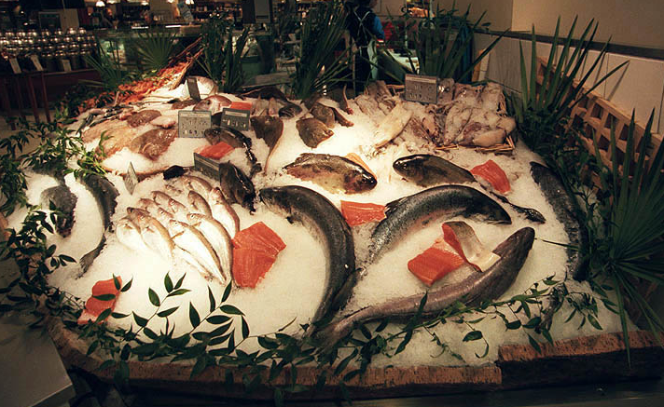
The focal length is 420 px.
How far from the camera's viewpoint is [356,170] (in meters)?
1.97

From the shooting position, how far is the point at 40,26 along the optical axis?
32.1 feet

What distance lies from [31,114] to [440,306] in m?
8.50

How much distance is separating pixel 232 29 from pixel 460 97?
80.4 inches

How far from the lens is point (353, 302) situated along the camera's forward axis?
1.49 meters

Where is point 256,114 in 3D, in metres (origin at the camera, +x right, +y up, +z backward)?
(-0.49, 0.59, -2.71)

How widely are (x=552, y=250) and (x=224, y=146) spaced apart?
5.49 feet

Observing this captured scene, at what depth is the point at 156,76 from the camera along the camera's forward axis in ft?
12.0

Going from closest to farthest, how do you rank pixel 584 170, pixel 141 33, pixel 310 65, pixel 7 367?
pixel 7 367 → pixel 584 170 → pixel 310 65 → pixel 141 33

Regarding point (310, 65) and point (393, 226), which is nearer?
point (393, 226)

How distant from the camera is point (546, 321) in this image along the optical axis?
143cm

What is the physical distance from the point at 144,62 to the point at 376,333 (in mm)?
3560

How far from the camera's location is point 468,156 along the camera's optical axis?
2202mm

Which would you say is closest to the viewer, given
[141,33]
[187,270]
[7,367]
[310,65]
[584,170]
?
[7,367]

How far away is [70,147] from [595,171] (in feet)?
9.11

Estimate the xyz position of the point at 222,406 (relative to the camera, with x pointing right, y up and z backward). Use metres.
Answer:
(-0.36, -0.67, -1.38)

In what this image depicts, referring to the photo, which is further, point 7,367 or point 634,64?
point 634,64

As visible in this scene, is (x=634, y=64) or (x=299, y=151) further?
(x=299, y=151)

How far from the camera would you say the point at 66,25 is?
10604 millimetres

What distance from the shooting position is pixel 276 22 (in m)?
4.70

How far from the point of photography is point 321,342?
1328 millimetres

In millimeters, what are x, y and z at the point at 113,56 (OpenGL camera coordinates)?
(-2020, 1361, -3798)

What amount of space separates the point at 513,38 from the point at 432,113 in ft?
3.63
